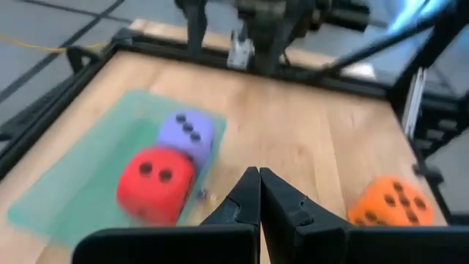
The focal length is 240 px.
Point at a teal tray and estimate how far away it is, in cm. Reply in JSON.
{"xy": [67, 207], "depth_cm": 33.4}
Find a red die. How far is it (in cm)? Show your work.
Pixel: (154, 187)
Opposite edges: (140, 219), (169, 149)
Size in the image = √((169 − 140)² + (219 − 149)²) = 76 px
Physical size ≈ 9.9 cm
Distance = focal length × physical size / size in the image = 240 × 9.9 / 76 = 31.3 cm
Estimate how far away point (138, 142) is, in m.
0.424
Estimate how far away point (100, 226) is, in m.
0.324
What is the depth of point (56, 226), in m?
0.315
